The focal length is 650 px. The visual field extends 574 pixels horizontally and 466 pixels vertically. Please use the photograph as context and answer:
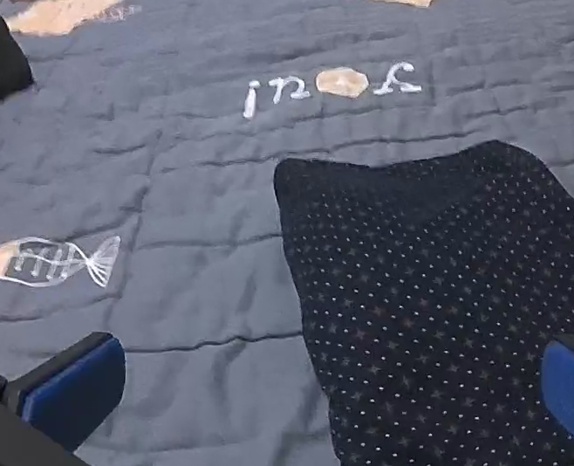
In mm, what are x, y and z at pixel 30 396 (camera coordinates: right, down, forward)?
(-43, 28, 101)

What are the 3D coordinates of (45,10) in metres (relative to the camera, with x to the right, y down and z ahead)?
(-0.423, -0.374, 1.024)

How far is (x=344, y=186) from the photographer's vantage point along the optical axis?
45.1 cm

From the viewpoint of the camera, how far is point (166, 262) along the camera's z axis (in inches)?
19.75

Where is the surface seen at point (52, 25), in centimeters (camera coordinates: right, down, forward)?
(-38.0, -32.4, 96.0)

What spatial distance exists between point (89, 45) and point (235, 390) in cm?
64.3

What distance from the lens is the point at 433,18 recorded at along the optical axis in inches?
33.07

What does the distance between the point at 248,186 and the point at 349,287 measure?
0.222 metres

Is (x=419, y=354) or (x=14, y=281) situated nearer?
(x=419, y=354)

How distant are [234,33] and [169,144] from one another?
278 millimetres

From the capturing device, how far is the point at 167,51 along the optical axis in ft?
2.682

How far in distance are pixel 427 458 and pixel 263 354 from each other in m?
0.144

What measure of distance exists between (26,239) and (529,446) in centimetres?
42.5

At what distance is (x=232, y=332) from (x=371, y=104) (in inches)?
12.94

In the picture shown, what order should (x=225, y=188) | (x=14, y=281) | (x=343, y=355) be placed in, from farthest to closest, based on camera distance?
(x=225, y=188) > (x=14, y=281) > (x=343, y=355)

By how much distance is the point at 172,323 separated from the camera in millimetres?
448

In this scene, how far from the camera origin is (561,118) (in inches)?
23.96

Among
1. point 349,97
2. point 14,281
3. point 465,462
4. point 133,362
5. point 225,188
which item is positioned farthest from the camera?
point 349,97

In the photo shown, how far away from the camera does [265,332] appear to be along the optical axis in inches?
17.10

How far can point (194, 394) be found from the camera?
1.302 feet

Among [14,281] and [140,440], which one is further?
[14,281]

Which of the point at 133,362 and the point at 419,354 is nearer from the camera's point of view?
the point at 419,354

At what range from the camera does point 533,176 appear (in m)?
0.428
